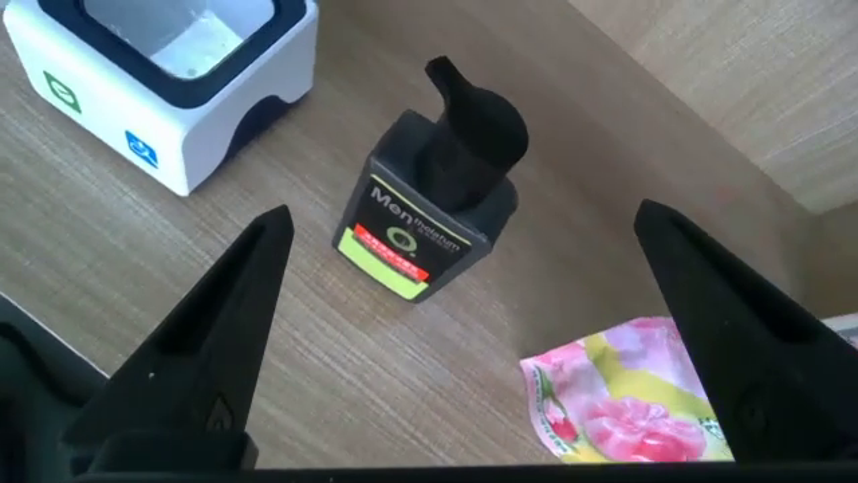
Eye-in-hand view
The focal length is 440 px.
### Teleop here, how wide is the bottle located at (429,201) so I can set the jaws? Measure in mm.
61 mm

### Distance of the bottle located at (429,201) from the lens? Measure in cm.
17.0 cm

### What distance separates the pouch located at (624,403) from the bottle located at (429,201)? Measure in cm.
11.8 cm

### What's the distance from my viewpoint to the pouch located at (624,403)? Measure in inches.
7.2 in

